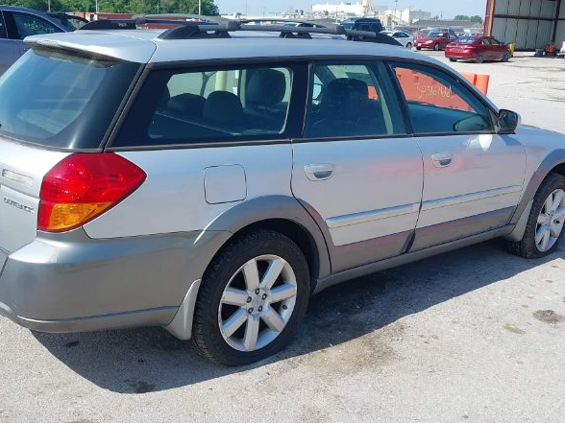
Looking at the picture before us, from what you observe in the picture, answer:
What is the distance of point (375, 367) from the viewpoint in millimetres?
3564

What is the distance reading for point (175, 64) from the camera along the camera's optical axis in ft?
10.4

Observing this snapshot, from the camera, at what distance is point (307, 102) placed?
3.63m

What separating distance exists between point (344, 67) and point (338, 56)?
4.0 inches

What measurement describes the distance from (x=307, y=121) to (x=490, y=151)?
64.5 inches

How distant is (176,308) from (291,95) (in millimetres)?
1307

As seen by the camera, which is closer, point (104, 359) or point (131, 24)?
point (104, 359)

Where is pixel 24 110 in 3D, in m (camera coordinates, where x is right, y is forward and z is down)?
(-1.30, 3.29, -0.51)

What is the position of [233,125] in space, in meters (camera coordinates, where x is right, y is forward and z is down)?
(-0.25, 3.36, -0.44)

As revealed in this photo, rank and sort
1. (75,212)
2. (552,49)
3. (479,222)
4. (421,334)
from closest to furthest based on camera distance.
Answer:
(75,212)
(421,334)
(479,222)
(552,49)

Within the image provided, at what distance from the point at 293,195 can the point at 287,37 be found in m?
1.08

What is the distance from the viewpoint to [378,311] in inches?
168

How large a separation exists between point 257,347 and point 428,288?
1616 millimetres

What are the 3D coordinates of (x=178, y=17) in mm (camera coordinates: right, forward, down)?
(-815, 5151, -1517)

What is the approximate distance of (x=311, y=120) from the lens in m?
3.63

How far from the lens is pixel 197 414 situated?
3.07 metres

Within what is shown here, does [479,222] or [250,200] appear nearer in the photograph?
[250,200]

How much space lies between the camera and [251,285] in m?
3.41

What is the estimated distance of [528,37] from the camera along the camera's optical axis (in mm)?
43519

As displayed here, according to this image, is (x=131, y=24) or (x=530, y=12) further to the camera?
(x=530, y=12)

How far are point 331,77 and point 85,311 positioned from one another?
193 centimetres

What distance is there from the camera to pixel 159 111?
3068 mm

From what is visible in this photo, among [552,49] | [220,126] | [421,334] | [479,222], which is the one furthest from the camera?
[552,49]
